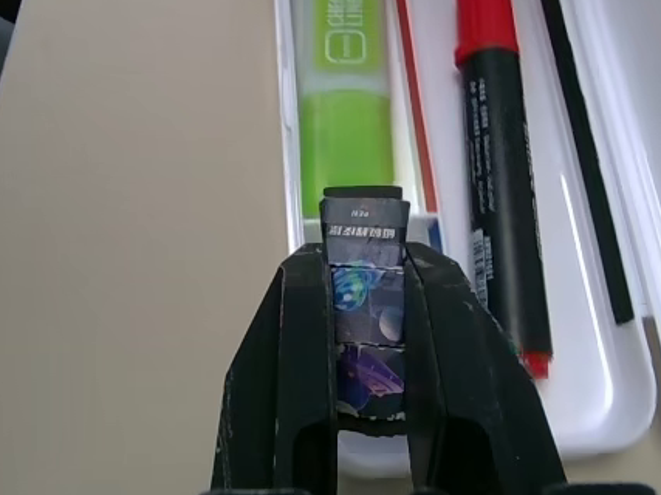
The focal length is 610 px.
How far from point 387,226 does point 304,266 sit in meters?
0.019

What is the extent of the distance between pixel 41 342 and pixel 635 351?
148mm

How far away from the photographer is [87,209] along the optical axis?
0.535 feet

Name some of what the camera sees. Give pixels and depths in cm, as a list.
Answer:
- highlighter (344, 28): 17.8 cm
- tiny dark block (366, 285): 11.5 cm

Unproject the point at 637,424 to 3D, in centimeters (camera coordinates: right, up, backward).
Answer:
(7.4, -4.3, -15.0)

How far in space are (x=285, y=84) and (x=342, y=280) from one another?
0.270 ft

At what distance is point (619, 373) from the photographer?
0.154 meters

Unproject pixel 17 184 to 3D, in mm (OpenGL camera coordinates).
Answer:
(-85, 17, -163)

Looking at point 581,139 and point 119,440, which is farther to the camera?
point 581,139

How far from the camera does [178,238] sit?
0.534 ft

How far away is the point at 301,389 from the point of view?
0.279ft

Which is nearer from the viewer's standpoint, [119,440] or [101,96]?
[119,440]

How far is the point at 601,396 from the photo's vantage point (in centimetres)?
15.3

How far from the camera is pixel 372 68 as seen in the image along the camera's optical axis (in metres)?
0.175

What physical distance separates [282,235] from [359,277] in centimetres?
5.4

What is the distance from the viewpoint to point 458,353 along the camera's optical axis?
89mm

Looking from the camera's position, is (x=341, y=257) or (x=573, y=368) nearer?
(x=341, y=257)

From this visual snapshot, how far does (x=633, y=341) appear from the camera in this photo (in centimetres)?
15.5
